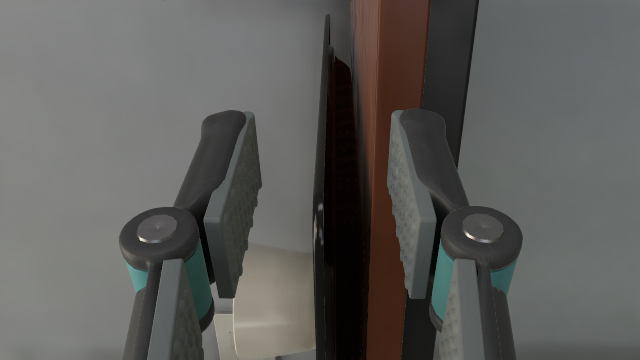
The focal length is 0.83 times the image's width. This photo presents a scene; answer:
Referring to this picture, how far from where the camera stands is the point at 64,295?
680 mm

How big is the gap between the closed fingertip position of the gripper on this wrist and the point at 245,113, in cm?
2.7

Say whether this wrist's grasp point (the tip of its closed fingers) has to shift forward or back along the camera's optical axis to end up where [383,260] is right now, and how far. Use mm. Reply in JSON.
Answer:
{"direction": "forward", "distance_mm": 76}

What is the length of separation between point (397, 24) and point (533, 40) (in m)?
0.389

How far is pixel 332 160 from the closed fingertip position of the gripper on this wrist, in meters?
0.143

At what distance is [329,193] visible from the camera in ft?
0.815

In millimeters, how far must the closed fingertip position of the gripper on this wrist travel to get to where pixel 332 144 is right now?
160

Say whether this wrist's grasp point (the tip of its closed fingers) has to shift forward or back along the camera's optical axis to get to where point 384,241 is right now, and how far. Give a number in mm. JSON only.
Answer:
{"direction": "forward", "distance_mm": 71}

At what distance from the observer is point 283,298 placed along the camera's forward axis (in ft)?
1.304

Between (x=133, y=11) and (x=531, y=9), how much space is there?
14.40 inches

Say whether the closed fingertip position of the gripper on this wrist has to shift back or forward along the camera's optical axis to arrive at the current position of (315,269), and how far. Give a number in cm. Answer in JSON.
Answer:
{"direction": "forward", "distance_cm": 6.8}

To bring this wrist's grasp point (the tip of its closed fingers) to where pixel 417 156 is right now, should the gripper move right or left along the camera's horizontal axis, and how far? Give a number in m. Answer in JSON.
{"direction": "right", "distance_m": 0.021}

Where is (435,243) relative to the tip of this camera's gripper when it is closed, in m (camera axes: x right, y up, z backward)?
(0.025, -0.014, 0.019)

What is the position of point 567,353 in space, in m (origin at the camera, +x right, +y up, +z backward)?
(0.329, -0.230, -0.712)

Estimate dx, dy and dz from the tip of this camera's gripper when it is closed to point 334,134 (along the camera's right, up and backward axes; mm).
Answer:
(8, 27, -178)

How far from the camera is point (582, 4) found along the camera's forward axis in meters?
0.485

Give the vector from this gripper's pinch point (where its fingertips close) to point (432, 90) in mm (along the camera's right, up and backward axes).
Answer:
(44, 36, -78)

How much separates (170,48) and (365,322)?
1.213 feet

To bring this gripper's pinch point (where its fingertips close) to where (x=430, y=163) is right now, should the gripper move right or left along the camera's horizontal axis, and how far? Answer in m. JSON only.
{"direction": "right", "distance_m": 0.024}

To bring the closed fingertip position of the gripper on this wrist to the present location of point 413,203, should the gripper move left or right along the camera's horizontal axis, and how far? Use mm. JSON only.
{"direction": "right", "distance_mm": 19}
